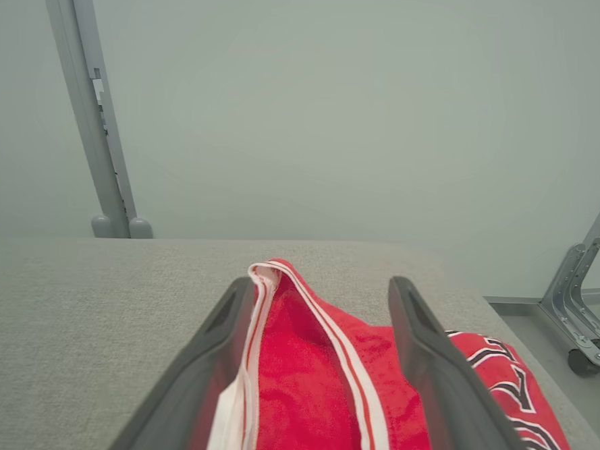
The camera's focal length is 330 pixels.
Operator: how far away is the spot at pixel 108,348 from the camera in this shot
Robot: 218mm.
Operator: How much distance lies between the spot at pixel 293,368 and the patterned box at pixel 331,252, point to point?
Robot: I can't tell, because I don't see any patterned box.
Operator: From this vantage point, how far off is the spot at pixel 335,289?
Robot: 301mm.
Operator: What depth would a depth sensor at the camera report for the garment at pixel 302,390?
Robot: 169mm.
